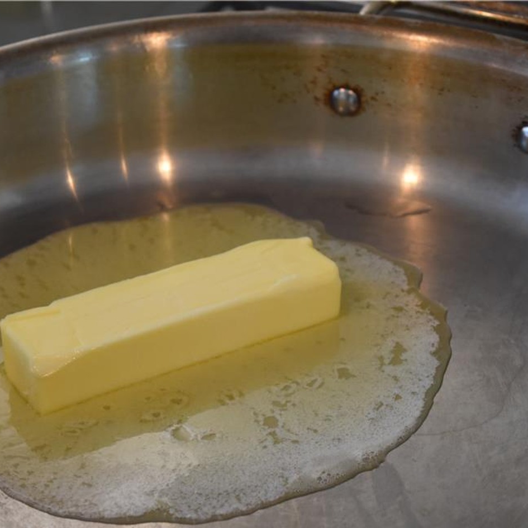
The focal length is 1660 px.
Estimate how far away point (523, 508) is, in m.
0.513
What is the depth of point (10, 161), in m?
0.649
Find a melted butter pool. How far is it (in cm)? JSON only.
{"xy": [184, 409], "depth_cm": 54.4}
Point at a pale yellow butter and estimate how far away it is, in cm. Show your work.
Position in the image: (167, 319)
Opposite edges: (6, 367), (337, 270)
Size in the image = √((337 - 6)² + (367 - 270)²) = 345 px
True size ≈ 11.5 cm
Depth = focal length × true size / size in the image = 1660 × 11.5 / 345 = 55.3 cm
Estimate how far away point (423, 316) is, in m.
0.585
